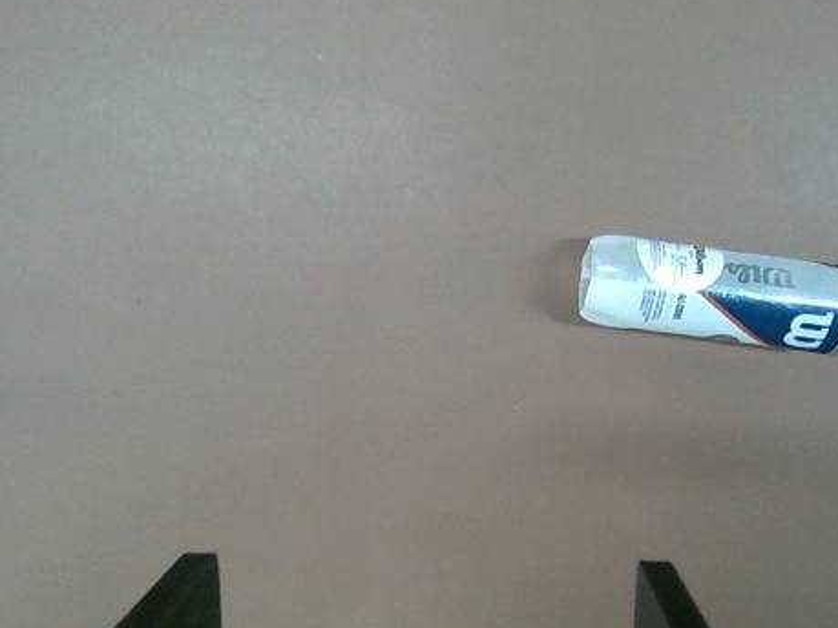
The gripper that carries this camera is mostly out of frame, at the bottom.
tcp to the Wilson can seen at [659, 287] along the approach axis, how far
Answer in centimeters. Just the number.
39.4

How far should the hand move laterally to line up with the Wilson can (centimeters)? Just the number. Count left as positive.
-15.5

In the camera's picture, would you move the gripper up or down to point at the Wilson can?
up

